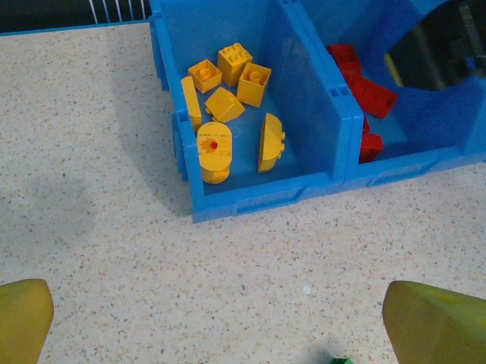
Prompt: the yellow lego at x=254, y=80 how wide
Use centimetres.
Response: 3.1

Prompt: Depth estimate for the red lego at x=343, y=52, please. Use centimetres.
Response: 45.8

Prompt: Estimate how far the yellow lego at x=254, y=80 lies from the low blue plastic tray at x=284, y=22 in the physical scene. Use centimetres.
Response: 7.1

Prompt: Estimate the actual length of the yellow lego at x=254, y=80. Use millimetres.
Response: 48

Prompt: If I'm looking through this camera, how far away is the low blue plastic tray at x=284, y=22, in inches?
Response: 14.4

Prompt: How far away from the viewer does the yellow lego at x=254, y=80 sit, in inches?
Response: 15.9

